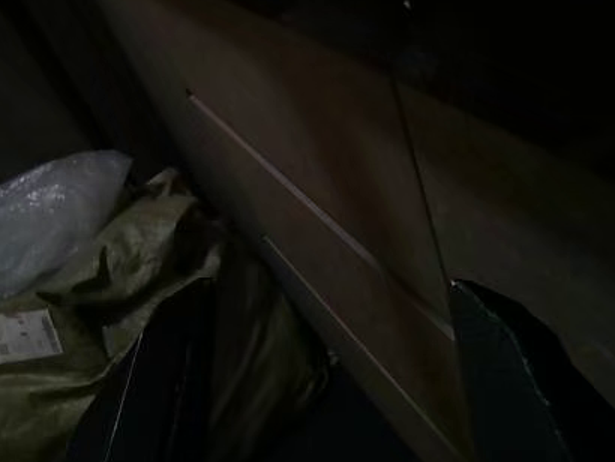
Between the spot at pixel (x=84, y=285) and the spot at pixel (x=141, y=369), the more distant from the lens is the spot at pixel (x=84, y=285).
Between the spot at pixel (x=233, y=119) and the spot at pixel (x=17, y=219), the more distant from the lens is the spot at pixel (x=17, y=219).
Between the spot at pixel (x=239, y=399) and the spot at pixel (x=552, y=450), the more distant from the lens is the spot at pixel (x=239, y=399).
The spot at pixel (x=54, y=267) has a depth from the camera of 90.8 cm.
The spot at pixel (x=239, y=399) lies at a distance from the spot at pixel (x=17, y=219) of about 43.3 cm.
